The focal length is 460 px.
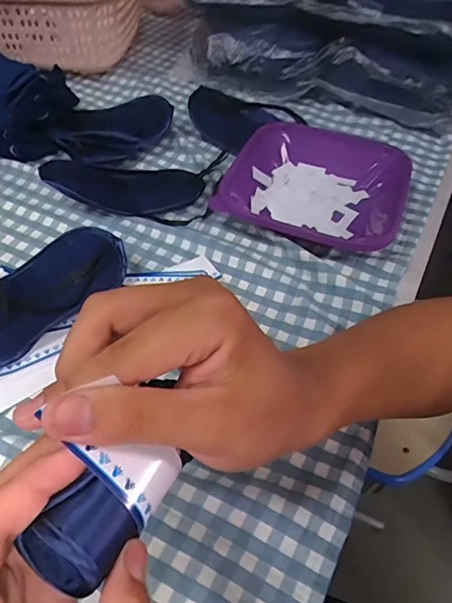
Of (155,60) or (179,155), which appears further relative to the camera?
(155,60)

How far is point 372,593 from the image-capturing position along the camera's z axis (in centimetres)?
92.0

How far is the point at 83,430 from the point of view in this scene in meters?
0.178

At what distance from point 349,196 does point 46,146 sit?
35.1cm

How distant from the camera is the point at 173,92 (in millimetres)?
650

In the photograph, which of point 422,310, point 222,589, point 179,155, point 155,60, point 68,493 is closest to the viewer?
point 68,493

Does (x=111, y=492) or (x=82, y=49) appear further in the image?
(x=82, y=49)

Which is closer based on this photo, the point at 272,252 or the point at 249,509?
the point at 249,509

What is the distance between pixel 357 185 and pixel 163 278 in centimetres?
24.4

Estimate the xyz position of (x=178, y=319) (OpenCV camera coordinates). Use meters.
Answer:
(-0.020, 0.007, 0.193)

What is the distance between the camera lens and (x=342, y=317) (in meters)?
0.413

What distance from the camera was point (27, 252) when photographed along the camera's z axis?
45.0 centimetres

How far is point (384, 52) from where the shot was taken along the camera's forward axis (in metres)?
0.508

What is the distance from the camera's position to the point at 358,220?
0.499 m

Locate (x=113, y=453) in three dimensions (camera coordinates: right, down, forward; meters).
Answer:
(-0.047, 0.063, 0.192)

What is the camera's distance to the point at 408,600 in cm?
90.1

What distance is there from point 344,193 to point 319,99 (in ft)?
0.574

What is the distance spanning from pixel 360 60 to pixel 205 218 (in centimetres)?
26.6

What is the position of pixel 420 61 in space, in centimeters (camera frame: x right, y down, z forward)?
(20.7, -25.6, 49.0)

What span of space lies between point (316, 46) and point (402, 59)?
122 millimetres

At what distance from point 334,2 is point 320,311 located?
36.5cm

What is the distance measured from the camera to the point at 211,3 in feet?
1.902

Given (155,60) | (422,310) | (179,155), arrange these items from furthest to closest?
(155,60), (179,155), (422,310)
